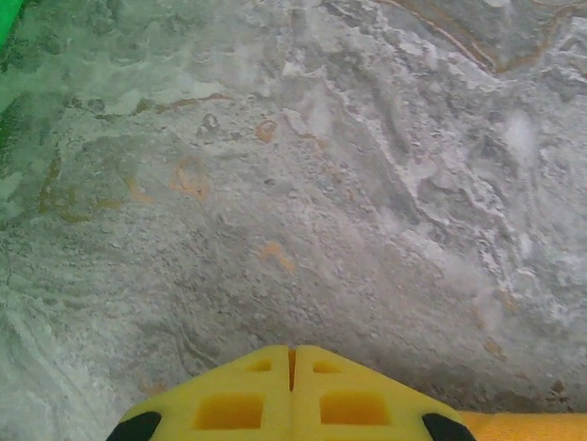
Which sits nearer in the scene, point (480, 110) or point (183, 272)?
point (183, 272)

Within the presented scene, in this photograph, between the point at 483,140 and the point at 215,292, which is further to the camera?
the point at 483,140

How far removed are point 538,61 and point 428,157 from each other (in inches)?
2.85

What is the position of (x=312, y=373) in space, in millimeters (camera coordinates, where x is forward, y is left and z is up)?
(81, -4, -29)

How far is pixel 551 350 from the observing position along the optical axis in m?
0.175

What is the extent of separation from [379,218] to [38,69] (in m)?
0.137

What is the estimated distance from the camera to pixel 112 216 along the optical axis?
14.6 centimetres

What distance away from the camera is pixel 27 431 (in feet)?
0.443

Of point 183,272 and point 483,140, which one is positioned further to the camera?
point 483,140

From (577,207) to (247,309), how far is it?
15.0cm

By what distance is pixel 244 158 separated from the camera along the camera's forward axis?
0.157 meters

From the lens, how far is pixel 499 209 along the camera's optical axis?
17.6 cm

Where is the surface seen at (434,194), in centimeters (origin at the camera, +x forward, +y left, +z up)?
(17.1, -5.7, 1.1)

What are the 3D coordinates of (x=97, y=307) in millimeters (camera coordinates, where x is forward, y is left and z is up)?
(142, 68, -30)

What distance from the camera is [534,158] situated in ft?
0.595

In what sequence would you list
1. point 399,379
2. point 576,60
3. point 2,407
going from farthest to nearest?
1. point 576,60
2. point 399,379
3. point 2,407

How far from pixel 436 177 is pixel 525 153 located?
0.044 m

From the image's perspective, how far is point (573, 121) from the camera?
18.7 cm

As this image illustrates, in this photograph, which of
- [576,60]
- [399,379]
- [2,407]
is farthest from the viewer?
[576,60]

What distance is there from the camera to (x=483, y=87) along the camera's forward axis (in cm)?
17.9

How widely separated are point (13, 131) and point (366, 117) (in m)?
0.130

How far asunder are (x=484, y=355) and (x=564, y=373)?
0.038m

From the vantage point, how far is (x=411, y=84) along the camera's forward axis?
173 millimetres
